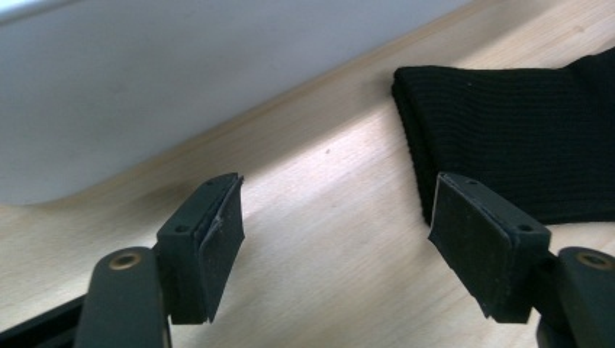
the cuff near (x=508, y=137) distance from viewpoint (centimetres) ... 15
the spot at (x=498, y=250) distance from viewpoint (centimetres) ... 7
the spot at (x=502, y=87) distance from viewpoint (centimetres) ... 15
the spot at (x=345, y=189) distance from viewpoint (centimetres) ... 13
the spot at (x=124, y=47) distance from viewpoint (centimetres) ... 7
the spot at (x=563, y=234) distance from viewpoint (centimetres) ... 14
